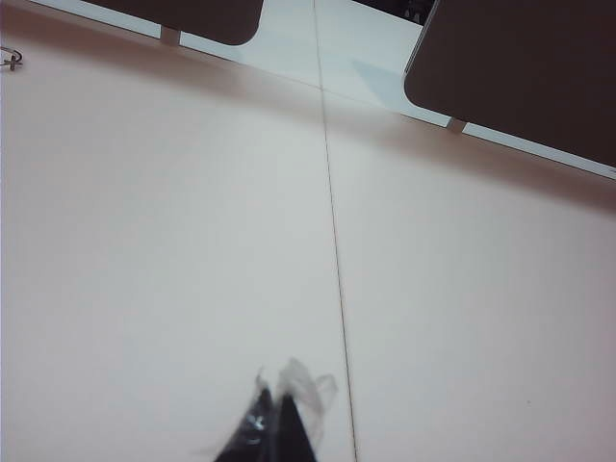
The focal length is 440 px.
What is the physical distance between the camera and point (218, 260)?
29.1 cm

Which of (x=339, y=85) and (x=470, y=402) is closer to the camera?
(x=470, y=402)

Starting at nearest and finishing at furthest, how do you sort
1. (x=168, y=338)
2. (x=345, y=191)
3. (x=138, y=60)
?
(x=168, y=338) → (x=345, y=191) → (x=138, y=60)

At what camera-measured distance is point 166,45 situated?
1.783ft

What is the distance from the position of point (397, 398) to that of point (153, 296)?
0.152 metres

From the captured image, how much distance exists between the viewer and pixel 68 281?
244 millimetres

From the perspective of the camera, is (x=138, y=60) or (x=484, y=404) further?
(x=138, y=60)

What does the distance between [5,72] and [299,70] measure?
0.359 metres

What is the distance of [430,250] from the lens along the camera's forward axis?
0.377m

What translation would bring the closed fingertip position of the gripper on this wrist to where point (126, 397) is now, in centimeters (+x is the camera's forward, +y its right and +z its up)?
(11.1, -8.0, -3.9)

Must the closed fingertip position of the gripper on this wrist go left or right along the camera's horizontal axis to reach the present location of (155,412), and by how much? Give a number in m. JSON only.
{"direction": "left", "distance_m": 0.065}

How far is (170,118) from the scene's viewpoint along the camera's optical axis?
0.412m

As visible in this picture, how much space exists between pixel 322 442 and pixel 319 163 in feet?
0.913

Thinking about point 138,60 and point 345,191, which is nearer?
point 345,191

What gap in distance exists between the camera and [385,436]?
0.756 ft

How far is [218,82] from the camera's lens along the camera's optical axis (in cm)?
50.8

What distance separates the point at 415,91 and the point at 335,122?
0.136 m

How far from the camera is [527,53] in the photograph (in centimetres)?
55.3

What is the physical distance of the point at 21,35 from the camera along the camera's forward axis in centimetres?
44.6

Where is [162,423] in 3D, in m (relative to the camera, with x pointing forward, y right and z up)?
(0.202, -0.071, -0.088)

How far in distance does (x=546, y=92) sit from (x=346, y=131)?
0.945 ft

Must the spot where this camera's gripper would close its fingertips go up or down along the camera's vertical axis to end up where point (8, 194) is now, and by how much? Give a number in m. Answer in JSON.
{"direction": "up", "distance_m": 0.062}

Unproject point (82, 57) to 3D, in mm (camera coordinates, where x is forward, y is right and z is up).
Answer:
(449, -239, 179)

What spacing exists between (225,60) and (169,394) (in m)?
0.467

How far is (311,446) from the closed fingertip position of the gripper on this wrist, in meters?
0.137

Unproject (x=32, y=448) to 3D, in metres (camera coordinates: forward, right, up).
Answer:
(0.178, -0.116, -0.088)

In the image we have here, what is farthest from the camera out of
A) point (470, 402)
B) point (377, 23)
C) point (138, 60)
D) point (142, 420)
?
point (377, 23)
